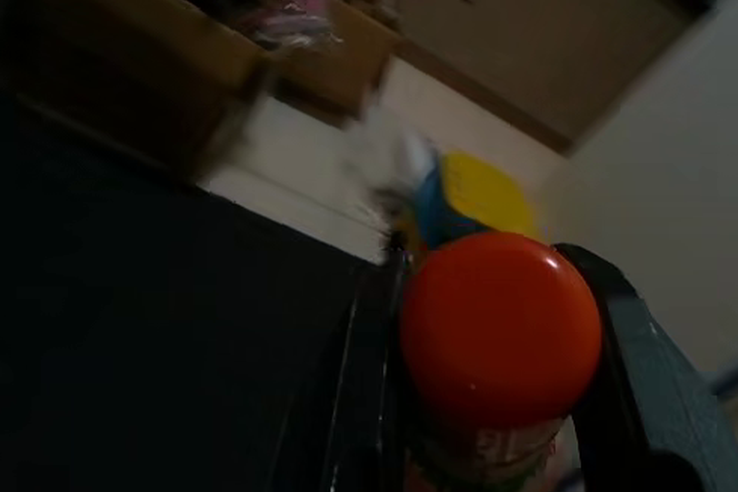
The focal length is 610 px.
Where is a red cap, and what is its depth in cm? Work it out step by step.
Position in the image: (498, 314)
Edges: (400, 330), (599, 330)
Apparent size = 599 − 400 = 199 px
Real size ≈ 2.4 cm
Distance = focal length × real size ÷ apparent size = 610 × 2.4 ÷ 199 = 7.4 cm
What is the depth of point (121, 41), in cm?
95.3
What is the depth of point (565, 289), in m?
0.07
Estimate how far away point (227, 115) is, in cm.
105.0
